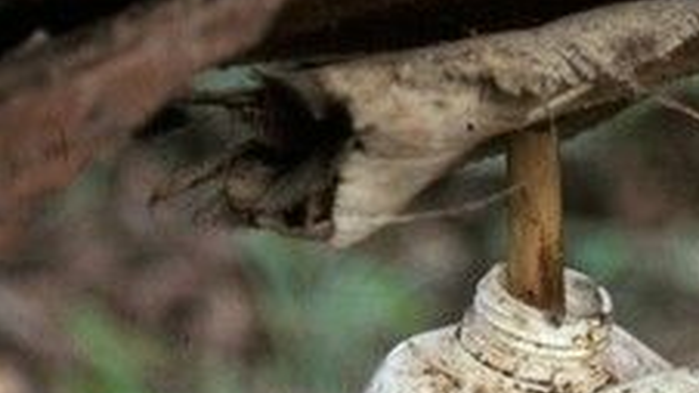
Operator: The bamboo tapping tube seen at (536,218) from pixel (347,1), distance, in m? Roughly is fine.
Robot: 0.14m
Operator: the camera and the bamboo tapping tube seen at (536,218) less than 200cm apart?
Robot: Yes
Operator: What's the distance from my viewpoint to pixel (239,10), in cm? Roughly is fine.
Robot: 102cm
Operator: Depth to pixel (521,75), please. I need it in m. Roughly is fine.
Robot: 1.15m
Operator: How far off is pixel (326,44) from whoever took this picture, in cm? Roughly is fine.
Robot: 113cm
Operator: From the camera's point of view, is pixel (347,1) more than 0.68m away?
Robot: Yes
